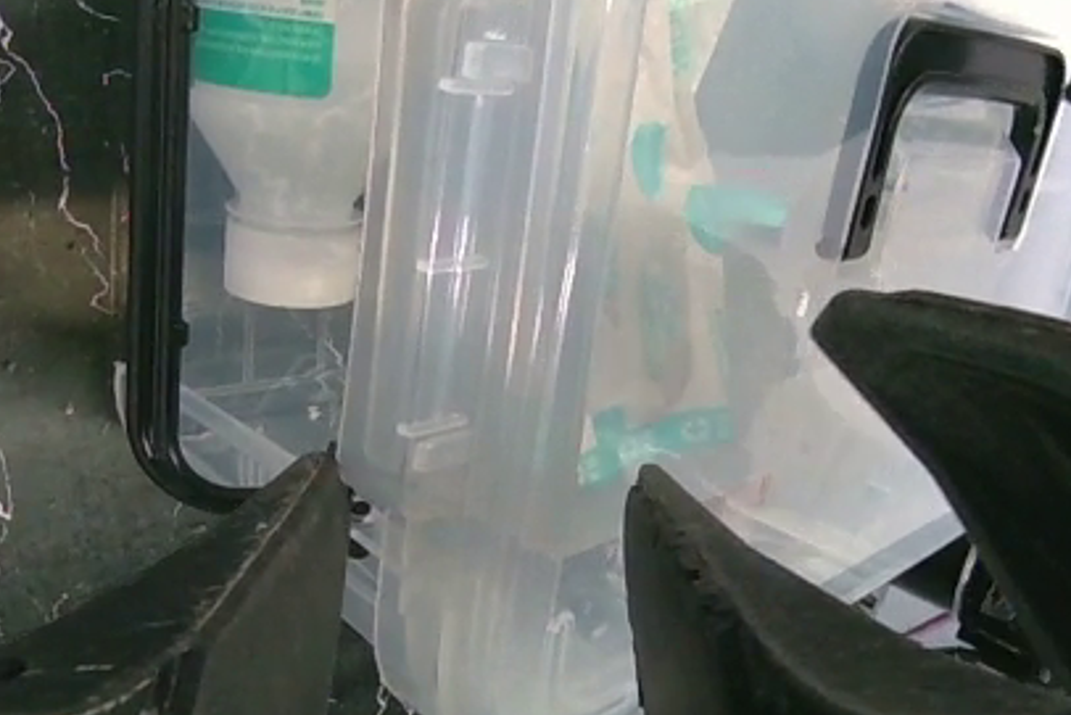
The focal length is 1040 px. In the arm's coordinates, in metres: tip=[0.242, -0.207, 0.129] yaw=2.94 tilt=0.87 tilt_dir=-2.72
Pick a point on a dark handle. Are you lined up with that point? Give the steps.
Dark handle: at (948, 59)
Spot straight below the gripper: (480, 476)
Gap right in the image ≈ 0.090 m
Gap up in the image ≈ 0.052 m
Image right, in the arm's axes = (cos(yaw), sin(yaw)) = (cos(2.94), sin(2.94)) = (-0.980, 0.200)
Image up, in the arm's axes = (-sin(yaw), cos(yaw)) = (-0.200, -0.980)
Move = gap right · image right + gap up · image up = 0.090 · (-0.980, 0.200) + 0.052 · (-0.200, -0.980) = (-0.099, -0.033) m
New position = tip + move = (0.242, -0.207) + (-0.099, -0.033) = (0.143, -0.240) m
Length of the move = √((-0.099)² + (-0.033)²) = 0.104 m
Lined up (within 0.02 m)? 0.104 ≥ 0.02, so no
